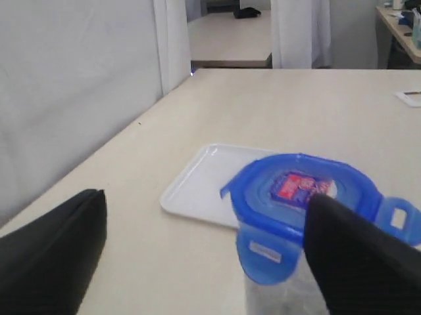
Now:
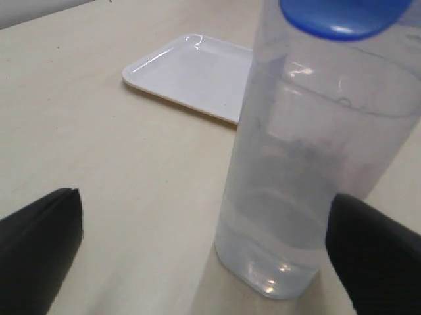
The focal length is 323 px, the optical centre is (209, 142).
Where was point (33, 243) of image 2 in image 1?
on the gripper
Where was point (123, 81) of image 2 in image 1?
[161, 208]
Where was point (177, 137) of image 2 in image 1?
[209, 258]
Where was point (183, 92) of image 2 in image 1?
[208, 210]
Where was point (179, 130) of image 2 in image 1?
[209, 250]
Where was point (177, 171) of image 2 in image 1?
[212, 293]
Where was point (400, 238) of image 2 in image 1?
on the gripper
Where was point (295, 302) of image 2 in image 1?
out of view
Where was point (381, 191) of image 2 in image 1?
hidden
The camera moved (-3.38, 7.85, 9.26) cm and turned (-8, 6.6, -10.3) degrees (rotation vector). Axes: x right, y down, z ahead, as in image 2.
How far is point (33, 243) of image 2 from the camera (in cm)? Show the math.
Same point in image 1: it moves with the camera, so can't triangulate
Depth by eye: about 7.7 cm
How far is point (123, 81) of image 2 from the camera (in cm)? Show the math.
Same point in image 1: (161, 208)
Lens distortion: small
Without the rotation = (161, 208) rotated by (8, -6.6, 10.3) degrees = (116, 150)
Shift in y = 150 - 81 = 69 px
Pixels from centre = 150 - 142 = 8 px
Depth = (focal length * move down - pixels from centre * move ahead) / shift = (323 * 7.85 - 8 * 9.26) / 69 = (2535.55 - 74.08) / 69 = 2461.47 / 69 = 35.7 cm
